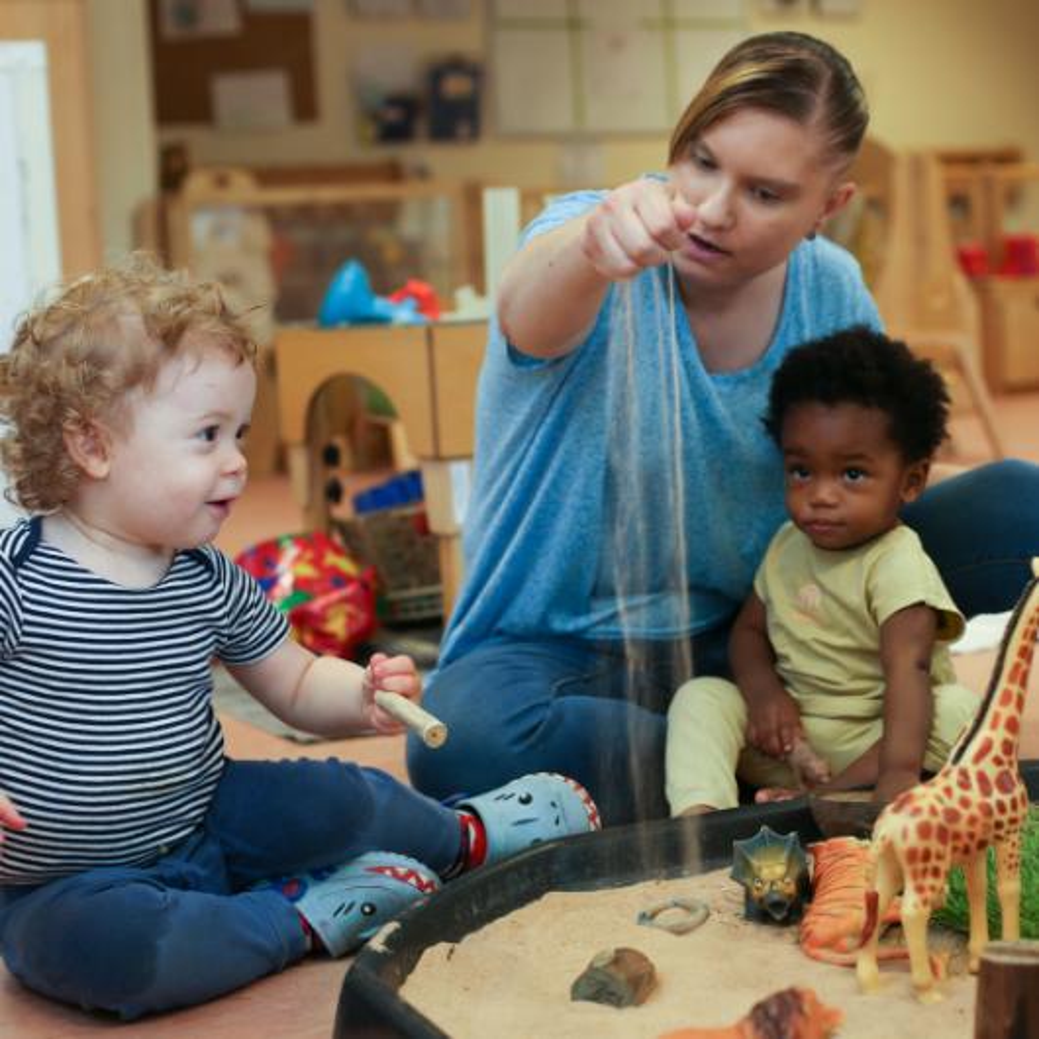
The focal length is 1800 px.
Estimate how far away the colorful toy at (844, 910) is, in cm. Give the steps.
Endpoints: (852, 837), (852, 966)
Real size ≈ 8.2 cm
Apparent size = 966 - 837 = 129 px
Distance from the camera = focal length · real size / apparent size = 1800 · 8.2 / 129 = 114.4 cm
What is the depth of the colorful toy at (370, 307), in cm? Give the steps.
Endpoints: (317, 321), (424, 316)
Real size ≈ 14.6 cm
Apparent size = √((424 - 317)² + (321 - 316)²) = 107 px
Distance from the camera = focal length · real size / apparent size = 1800 · 14.6 / 107 = 245.6 cm
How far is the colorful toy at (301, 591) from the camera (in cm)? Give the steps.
Endpoints: (262, 540), (354, 658)
Real size ≈ 19.3 cm
Apparent size = √((354 - 262)² + (658 - 540)²) = 150 px
Distance from the camera = focal length · real size / apparent size = 1800 · 19.3 / 150 = 231.6 cm
